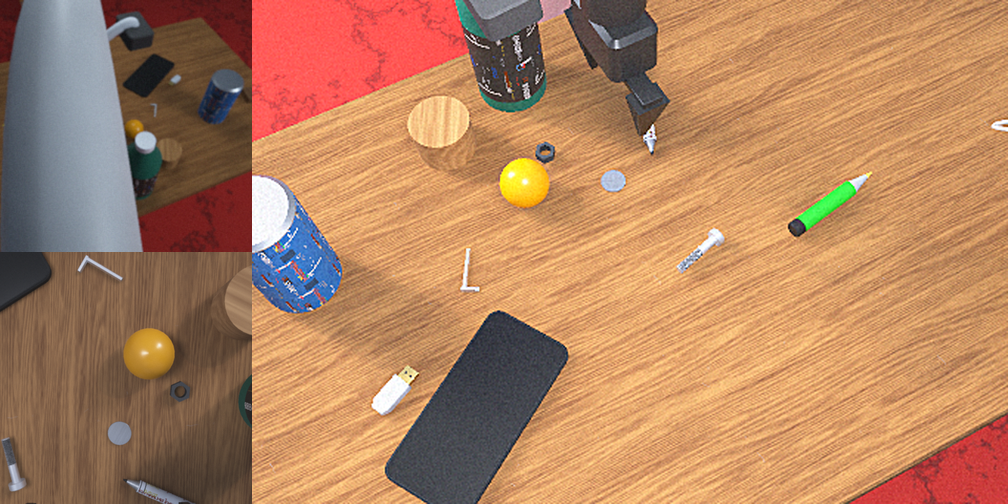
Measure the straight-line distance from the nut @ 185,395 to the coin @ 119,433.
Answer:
Approximately 69 mm.
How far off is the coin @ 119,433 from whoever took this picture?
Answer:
Approximately 256 mm.
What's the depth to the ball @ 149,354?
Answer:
Approximately 210 mm.
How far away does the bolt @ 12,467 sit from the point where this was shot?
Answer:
Approximately 251 mm.
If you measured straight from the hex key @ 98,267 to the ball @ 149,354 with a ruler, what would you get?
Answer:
Approximately 98 mm.
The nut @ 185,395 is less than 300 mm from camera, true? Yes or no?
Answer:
Yes.
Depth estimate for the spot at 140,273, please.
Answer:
Approximately 250 mm.
